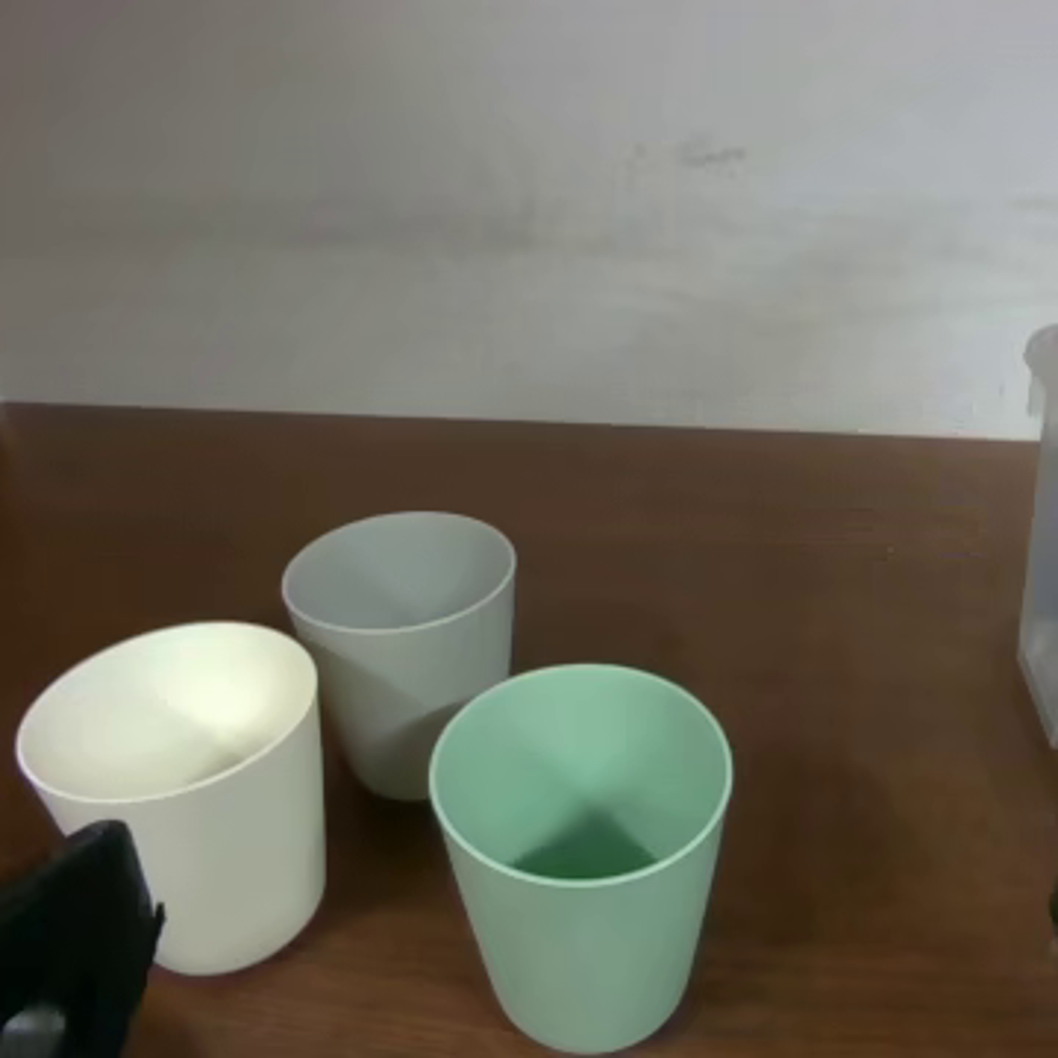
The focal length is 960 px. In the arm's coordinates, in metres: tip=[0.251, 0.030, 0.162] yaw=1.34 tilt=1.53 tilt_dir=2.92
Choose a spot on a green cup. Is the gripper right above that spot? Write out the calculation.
Green cup: pixel (583, 774)
Spot straight below the gripper: below the picture
Error right in the picture ≈ -0.011 m
Error up in the picture ≈ 0.151 m
Picture right, in the arm's axes = (cos(yaw), sin(yaw)) = (cos(1.34), sin(1.34)) = (0.229, 0.973)
Picture up, in the arm's axes = (-sin(yaw), cos(yaw)) = (-0.973, 0.229)
Move = error right × picture right + error up × picture up = -0.011 × (0.229, 0.973) + 0.151 × (-0.973, 0.229) = (-0.149, 0.024) m
Goal = tip + move = (0.251, 0.030) + (-0.149, 0.024) = (0.102, 0.054) m
Distance to move = √((-0.149)² + 0.024²) = 0.151 m
Lined up (within 0.02 m)? 0.151 ≥ 0.02, so no
